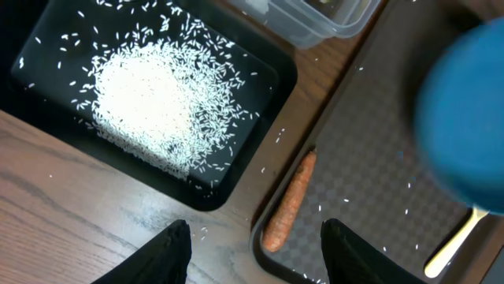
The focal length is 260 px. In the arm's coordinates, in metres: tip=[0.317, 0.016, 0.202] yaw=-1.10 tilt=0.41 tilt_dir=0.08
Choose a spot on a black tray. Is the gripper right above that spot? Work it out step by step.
Black tray: at (39, 105)
Spot straight below the gripper: (224, 156)
Error right in the picture ≈ -0.195 m
Error up in the picture ≈ 0.056 m
Picture right, in the arm's axes = (cos(yaw), sin(yaw)) = (cos(-1.10), sin(-1.10)) = (0.454, -0.891)
Picture up, in the arm's axes = (-sin(yaw), cos(yaw)) = (0.891, 0.454)
Move = error right × picture right + error up × picture up = -0.195 × (0.454, -0.891) + 0.056 × (0.891, 0.454) = (-0.039, 0.199) m
Goal = tip + move = (0.317, 0.016) + (-0.039, 0.199) = (0.278, 0.215) m
Length of the move = √((-0.039)² + 0.199²) = 0.203 m
Lined up (within 0.02 m)? 0.203 ≥ 0.02, so no
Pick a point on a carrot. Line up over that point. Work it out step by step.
Carrot: at (279, 227)
Spot straight below the gripper: (224, 156)
Error right in the picture ≈ 0.062 m
Error up in the picture ≈ -0.080 m
Picture right, in the arm's axes = (cos(yaw), sin(yaw)) = (cos(-1.10), sin(-1.10)) = (0.454, -0.891)
Picture up, in the arm's axes = (-sin(yaw), cos(yaw)) = (0.891, 0.454)
Move = error right × picture right + error up × picture up = 0.062 × (0.454, -0.891) + (-0.080) × (0.891, 0.454) = (-0.043, -0.092) m
Goal = tip + move = (0.317, 0.016) + (-0.043, -0.092) = (0.274, -0.076) m
Length of the move = √((-0.043)² + (-0.092)²) = 0.102 m
Lined up before the move (within 0.02 m)? 0.102 ≥ 0.02, so no
